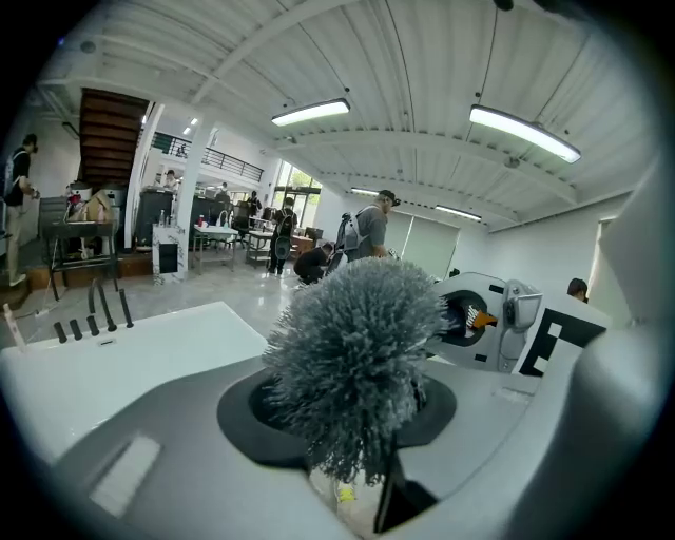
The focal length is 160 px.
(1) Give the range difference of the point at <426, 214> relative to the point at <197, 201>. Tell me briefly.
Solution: 2.6m more distance.
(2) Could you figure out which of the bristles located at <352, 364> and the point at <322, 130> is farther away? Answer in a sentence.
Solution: The point at <322, 130> is the farther one.
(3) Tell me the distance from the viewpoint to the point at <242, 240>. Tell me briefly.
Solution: About 3.6m from the camera.
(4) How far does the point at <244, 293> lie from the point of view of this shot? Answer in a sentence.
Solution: I'd estimate 2.2m.
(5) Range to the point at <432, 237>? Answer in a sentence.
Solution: The depth is 4.8m.
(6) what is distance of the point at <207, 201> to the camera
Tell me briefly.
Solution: About 2.3m.
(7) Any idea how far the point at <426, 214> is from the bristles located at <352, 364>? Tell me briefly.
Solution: Just about 5.8m.
